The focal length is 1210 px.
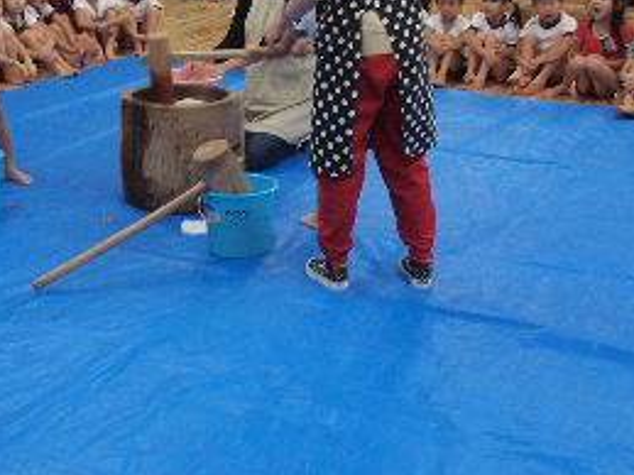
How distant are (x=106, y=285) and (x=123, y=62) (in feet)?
10.9

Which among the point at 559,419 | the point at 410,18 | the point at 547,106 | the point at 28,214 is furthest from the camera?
the point at 547,106

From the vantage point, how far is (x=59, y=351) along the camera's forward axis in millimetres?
3257

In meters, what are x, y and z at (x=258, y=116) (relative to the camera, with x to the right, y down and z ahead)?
(-0.25, -0.50, 5.10)

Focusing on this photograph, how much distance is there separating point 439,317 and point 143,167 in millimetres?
1374

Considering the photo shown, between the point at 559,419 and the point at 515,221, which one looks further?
the point at 515,221

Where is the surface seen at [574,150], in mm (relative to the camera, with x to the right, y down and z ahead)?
(1099, -367, 5267)

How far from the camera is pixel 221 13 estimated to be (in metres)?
8.68

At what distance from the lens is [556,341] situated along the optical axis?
3386 mm

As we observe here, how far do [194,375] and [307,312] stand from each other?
522 millimetres

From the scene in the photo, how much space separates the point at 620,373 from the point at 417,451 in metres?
0.71

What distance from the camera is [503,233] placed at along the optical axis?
4.24 m

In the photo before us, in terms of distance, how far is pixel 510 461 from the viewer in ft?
9.07

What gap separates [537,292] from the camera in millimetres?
3725

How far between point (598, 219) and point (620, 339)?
3.55 ft

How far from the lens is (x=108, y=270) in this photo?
3.85 m

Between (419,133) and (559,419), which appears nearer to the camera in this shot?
(559,419)

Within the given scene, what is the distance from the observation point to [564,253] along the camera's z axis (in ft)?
13.3

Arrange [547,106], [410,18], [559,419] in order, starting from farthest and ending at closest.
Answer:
[547,106]
[410,18]
[559,419]

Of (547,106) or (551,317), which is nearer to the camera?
(551,317)

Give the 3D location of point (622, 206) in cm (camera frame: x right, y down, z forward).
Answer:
(114, -11, 456)

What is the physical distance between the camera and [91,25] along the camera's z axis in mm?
6827

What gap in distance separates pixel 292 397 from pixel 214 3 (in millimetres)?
6515
